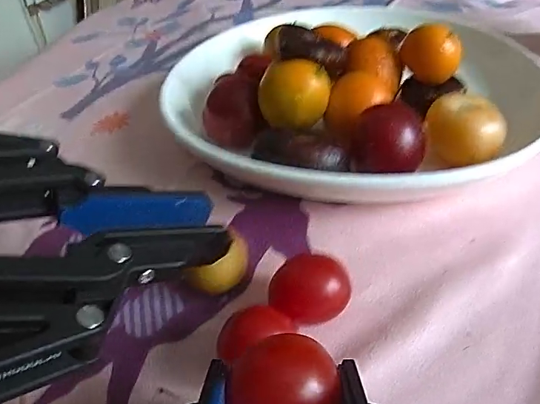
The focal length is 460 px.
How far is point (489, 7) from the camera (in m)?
0.428
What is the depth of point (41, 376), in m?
0.101
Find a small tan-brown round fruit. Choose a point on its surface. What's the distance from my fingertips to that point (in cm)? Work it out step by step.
Where the fingertips would meet: pixel (288, 385), depth ≈ 12.9 cm
Small tan-brown round fruit: pixel (221, 277), depth ≈ 19.0 cm
Ahead = object depth - fingertip depth = 19.0 - 12.9 = 6.1 cm
Right of the fingertips ≈ -2.7 cm
Down from the fingertips ≈ -2.9 cm
Total distance = √(ahead² + right² + down²) = √(6.1² + (-2.7)² + (-2.9)²) = 7.3 cm
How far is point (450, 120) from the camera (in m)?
0.212
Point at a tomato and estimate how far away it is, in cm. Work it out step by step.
Pixel: (283, 387)
Edge pixels: (227, 388), (340, 388)
Apparent size = 340 - 227 = 113 px
True size ≈ 2.8 cm
Depth = focal length · true size / apparent size = 460 · 2.8 / 113 = 11.4 cm
